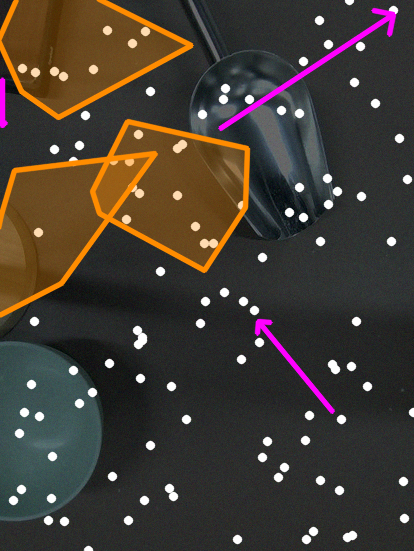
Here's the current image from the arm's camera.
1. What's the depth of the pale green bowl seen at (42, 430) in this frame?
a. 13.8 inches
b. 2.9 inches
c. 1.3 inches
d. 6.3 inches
a
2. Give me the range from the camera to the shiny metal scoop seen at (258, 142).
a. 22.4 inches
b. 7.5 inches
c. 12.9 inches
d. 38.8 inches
c
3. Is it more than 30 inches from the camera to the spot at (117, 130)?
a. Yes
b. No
b
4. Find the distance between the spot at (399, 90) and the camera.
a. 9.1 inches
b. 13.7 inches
b
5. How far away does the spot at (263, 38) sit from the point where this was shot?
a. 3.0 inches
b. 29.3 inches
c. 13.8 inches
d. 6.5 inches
c
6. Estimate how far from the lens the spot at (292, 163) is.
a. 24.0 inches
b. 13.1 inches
b
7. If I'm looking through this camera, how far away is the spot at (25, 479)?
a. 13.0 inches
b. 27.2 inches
a
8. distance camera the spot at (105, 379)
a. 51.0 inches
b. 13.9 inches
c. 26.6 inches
b
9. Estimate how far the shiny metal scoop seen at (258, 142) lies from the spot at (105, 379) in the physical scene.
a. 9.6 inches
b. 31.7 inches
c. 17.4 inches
a
